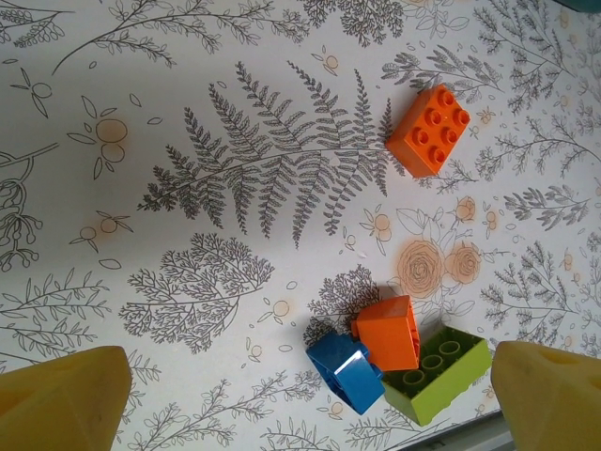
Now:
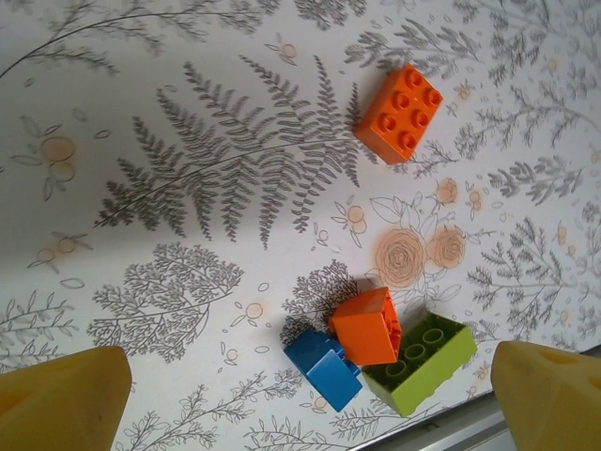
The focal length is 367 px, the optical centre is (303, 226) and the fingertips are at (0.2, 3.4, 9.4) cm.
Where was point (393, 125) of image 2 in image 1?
[425, 139]
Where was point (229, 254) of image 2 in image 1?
[262, 249]
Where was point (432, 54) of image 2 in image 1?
[459, 79]
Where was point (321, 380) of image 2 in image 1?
[347, 380]
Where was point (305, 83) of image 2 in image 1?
[344, 93]
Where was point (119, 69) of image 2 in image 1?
[176, 62]
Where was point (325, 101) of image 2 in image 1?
[361, 112]
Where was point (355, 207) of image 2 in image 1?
[382, 215]
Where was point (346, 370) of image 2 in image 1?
[371, 373]
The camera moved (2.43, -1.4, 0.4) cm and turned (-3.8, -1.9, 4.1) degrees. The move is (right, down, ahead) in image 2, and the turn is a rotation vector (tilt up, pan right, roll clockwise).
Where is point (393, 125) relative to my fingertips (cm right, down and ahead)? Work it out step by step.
In image 1: (425, 139)
Lens distortion: small
Corrected for the turn = (425, 139) rotated by (3.8, 1.9, -4.1) degrees = (433, 102)
Disparity in x = 433 - 393 = 40 px
Pixels from centre = 433 - 303 = 130 px
Depth = (focal length · move right - pixels from centre · move ahead) / disparity = (367 · 2.43 - 130 · 0.4) / 40 = (891.81 - 52) / 40 = 839.81 / 40 = 21.0 cm
Right of the camera = (x - centre x) · depth / focal length = (393 - 303) · 21.0 / 367 = 5.1 cm
Down from the camera = (y - centre y) · depth / focal length = (125 - 226) · 21.0 / 367 = -5.8 cm
Offset = (right, down, depth) - fingertips = (5.1, -5.8, 21.0) - (0.2, 3.4, 9.4) = (4.9, -9.2, 11.6) cm
Between the fingers? no
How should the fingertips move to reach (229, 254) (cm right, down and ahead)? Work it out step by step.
In image 1: (262, 249)
Lens distortion: small
Corrected for the turn = (262, 249) rotated by (3.8, 1.9, -4.1) degrees = (275, 227)
Disparity in x = 275 - 229 = 46 px
Pixels from centre = 275 - 303 = -28 px
Depth = (focal length · move right - pixels from centre · move ahead) / disparity = (367 · 2.43 - (-28) · 0.4) / 46 = (891.81 - (-11.2)) / 46 = 903.01 / 46 = 19.6 cm
Right of the camera = (x - centre x) · depth / focal length = (229 - 303) · 19.6 / 367 = -4.0 cm
Down from the camera = (y - centre y) · depth / focal length = (254 - 226) · 19.6 / 367 = 1.5 cm
Offset = (right, down, depth) - fingertips = (-4.0, 1.5, 19.6) - (0.2, 3.4, 9.4) = (-4.2, -1.9, 10.2) cm
Between the fingers? no
